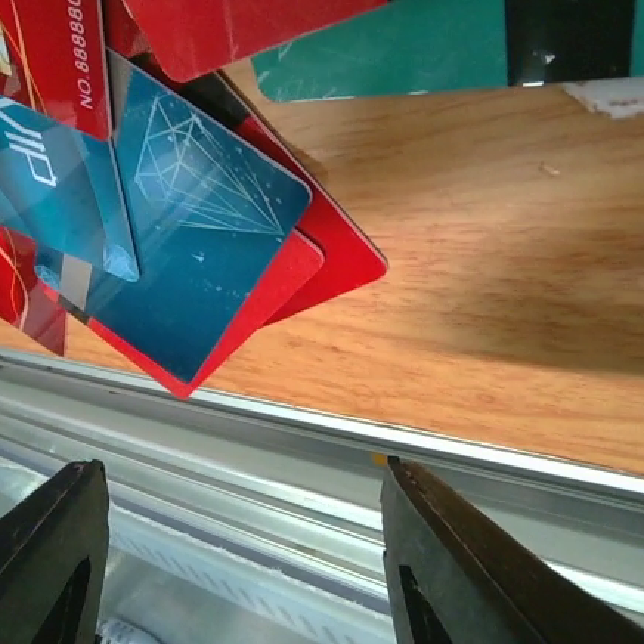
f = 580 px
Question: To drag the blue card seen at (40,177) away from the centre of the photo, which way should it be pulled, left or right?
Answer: left

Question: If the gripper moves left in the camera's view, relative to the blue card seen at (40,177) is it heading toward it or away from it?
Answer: toward it

